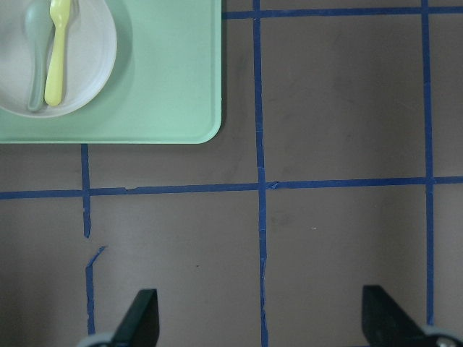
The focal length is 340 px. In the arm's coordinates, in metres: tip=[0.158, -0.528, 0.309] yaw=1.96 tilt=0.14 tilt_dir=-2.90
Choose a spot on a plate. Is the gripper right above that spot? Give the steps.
Plate: at (92, 37)
Where the gripper would land: (239, 223)
Offset right in the picture ~ -0.196 m
Offset up in the picture ~ 0.260 m
Picture right, in the arm's axes = (cos(yaw), sin(yaw)) = (cos(1.96), sin(1.96)) = (-0.379, 0.925)
Picture up, in the arm's axes = (-sin(yaw), cos(yaw)) = (-0.925, -0.379)
Move = offset right * picture right + offset up * picture up = -0.196 * (-0.379, 0.925) + 0.260 * (-0.925, -0.379) = (-0.166, -0.280) m
Target = tip + move = (0.158, -0.528) + (-0.166, -0.280) = (-0.008, -0.808) m
Distance to move = sqrt((-0.166)**2 + (-0.280)**2) = 0.326 m
Lined up (within 0.02 m)? 0.326 >= 0.02, so no
